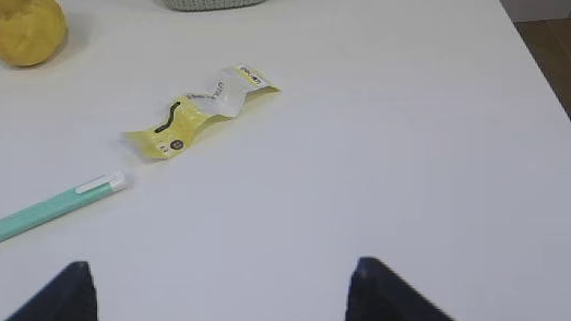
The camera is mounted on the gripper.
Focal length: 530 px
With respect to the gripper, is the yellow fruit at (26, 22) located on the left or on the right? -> left
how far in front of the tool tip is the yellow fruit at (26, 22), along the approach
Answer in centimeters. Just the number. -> 38.4
